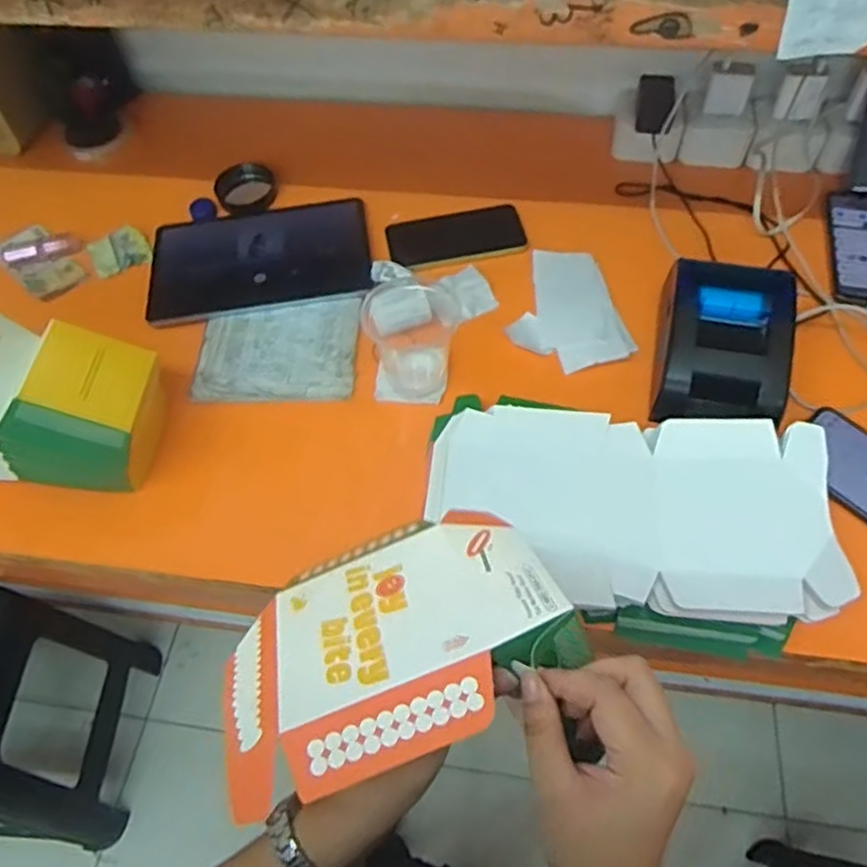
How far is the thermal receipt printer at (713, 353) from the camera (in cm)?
66.4
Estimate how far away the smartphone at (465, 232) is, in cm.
83.0
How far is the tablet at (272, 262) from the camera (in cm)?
81.6
